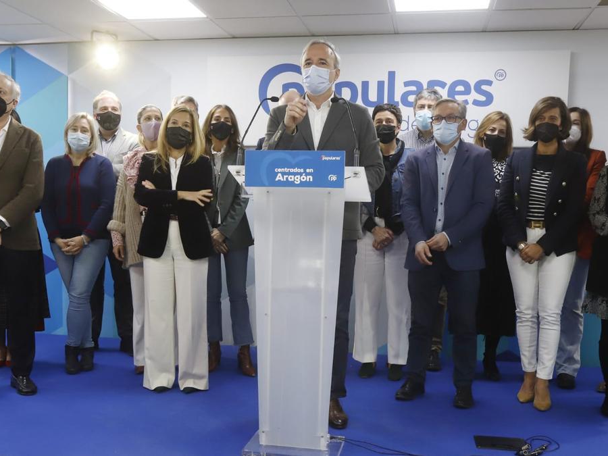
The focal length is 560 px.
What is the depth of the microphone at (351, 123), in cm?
258.8
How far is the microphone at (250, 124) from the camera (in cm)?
278.5
